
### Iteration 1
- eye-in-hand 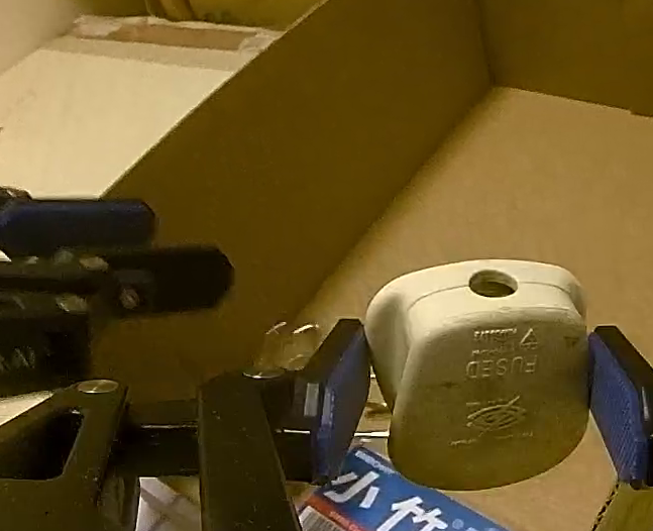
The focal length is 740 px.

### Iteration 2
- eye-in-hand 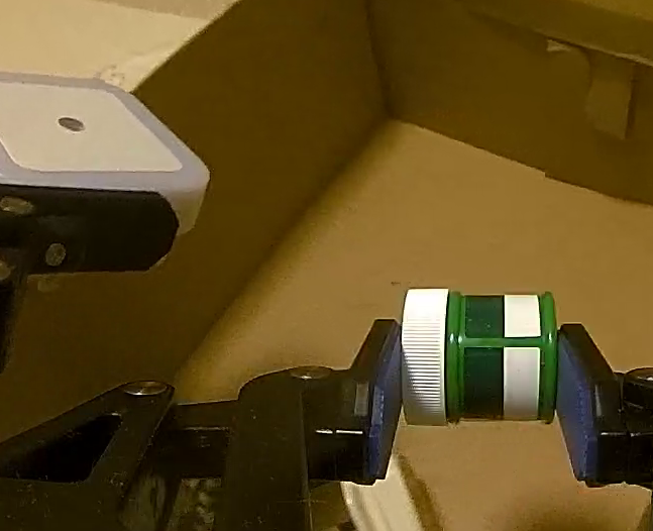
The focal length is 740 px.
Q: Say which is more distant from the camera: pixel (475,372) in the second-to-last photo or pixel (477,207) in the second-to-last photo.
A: pixel (477,207) in the second-to-last photo
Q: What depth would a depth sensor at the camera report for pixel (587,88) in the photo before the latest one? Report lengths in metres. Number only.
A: 0.426
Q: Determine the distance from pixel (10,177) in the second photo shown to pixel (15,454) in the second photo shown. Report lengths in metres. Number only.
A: 0.084
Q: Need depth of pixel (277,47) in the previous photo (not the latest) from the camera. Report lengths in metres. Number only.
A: 0.331
